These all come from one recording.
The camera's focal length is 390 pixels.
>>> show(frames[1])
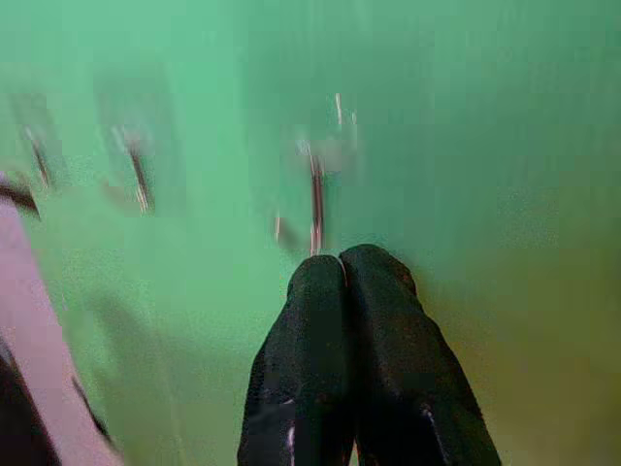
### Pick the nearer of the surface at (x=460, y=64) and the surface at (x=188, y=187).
The surface at (x=460, y=64).

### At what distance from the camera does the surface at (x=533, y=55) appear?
0.067 m.

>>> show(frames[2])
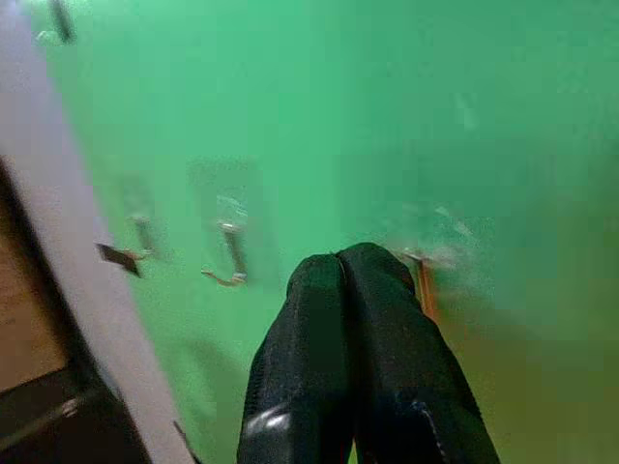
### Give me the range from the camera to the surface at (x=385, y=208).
0.104 m.

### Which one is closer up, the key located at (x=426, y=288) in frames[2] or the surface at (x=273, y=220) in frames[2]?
The key located at (x=426, y=288) in frames[2].

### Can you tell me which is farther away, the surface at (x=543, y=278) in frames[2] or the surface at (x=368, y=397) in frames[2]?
The surface at (x=543, y=278) in frames[2].

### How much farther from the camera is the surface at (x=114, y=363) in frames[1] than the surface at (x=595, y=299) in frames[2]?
0.185 m.

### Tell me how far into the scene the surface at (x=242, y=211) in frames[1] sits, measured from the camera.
0.126 m.

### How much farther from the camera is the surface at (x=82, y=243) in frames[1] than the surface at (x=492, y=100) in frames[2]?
0.144 m.

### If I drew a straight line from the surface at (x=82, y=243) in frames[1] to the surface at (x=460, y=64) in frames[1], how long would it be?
0.219 m.

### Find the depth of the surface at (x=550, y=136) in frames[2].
0.072 m.

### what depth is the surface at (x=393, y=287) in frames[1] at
0.084 m.

